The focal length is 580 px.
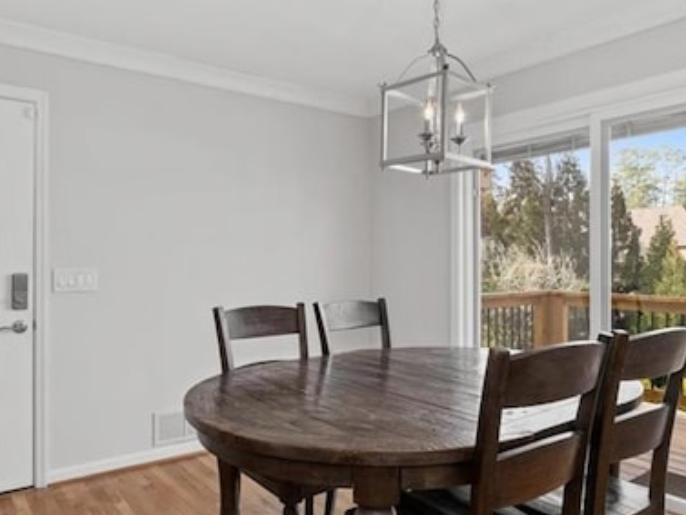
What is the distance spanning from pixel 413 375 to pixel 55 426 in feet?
6.65

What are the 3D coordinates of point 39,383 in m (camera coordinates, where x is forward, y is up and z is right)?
(2.91, -0.65, -1.58)

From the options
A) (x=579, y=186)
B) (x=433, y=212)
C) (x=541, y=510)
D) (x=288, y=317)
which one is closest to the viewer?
(x=541, y=510)

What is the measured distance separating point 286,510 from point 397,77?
9.02 ft

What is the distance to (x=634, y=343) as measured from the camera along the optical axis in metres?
1.52

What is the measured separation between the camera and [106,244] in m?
3.15

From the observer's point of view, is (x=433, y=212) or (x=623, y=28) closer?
(x=623, y=28)

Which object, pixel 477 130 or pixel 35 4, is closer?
pixel 35 4

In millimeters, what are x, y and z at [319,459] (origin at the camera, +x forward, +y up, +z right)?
(1328, -470, -57)

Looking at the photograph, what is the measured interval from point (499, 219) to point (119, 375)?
2.45m

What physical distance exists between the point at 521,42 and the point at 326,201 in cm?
162

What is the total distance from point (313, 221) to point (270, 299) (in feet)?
2.12

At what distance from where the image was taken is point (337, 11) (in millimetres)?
2779

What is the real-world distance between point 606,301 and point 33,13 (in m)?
3.17

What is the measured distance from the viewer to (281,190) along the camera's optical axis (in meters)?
3.89

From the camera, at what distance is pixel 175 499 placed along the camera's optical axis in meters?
2.78

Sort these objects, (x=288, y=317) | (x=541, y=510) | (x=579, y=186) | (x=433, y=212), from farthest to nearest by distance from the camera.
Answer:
(x=433, y=212)
(x=579, y=186)
(x=288, y=317)
(x=541, y=510)

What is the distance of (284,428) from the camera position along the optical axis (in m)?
1.47

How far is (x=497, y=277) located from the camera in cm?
362

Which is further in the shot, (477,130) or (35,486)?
(477,130)

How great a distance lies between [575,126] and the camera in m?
3.14

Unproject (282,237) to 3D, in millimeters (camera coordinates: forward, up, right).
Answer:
(3884, 132, -413)

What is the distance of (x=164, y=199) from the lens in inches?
133
